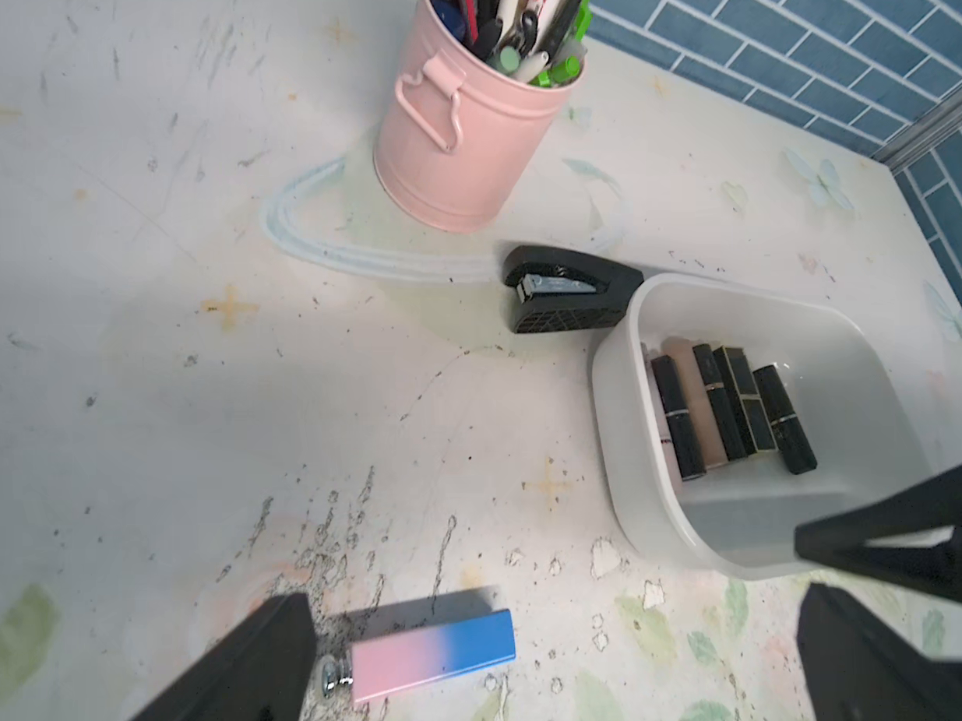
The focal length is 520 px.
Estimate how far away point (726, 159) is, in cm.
56.2
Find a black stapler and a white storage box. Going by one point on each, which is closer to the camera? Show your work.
Black stapler: at (559, 292), depth ≈ 33.1 cm
White storage box: at (621, 361), depth ≈ 29.1 cm
Comparison: 29.1 < 33.1
Closer to the camera: white storage box
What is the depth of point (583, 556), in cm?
28.5
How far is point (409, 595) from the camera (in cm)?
23.9
